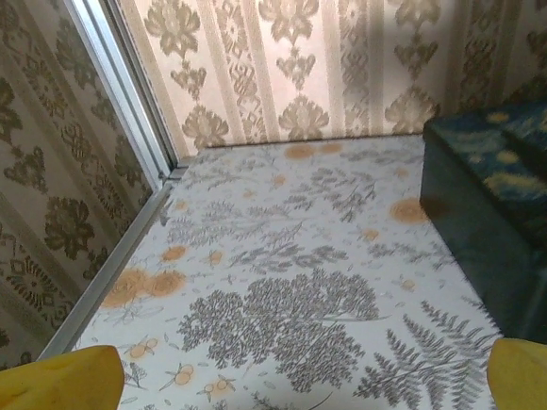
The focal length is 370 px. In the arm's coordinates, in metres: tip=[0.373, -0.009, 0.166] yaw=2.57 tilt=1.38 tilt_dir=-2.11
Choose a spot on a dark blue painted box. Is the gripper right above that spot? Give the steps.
Dark blue painted box: at (515, 188)
Going straight down, the gripper lands: below the image
Offset right in the image ≈ 0.130 m
Offset up in the image ≈ 0.145 m
Image right, in the arm's axes = (cos(yaw), sin(yaw)) = (cos(2.57), sin(2.57)) = (-0.841, 0.541)
Image up, in the arm's axes = (-sin(yaw), cos(yaw)) = (-0.541, -0.841)
Move = offset right · image right + offset up · image up = 0.130 · (-0.841, 0.541) + 0.145 · (-0.541, -0.841) = (-0.188, -0.052) m
New position = tip + move = (0.373, -0.009) + (-0.188, -0.052) = (0.185, -0.061) m
Distance to move = √((-0.188)² + (-0.052)²) = 0.195 m
Lined up (within 0.02 m)? 0.195 ≥ 0.02, so no
